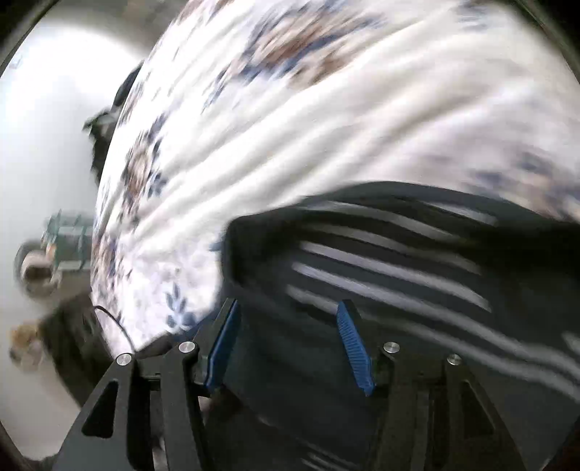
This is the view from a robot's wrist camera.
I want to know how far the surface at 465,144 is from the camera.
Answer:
11.4 centimeters
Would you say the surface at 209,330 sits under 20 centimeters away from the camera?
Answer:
yes
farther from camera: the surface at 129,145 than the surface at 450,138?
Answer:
yes
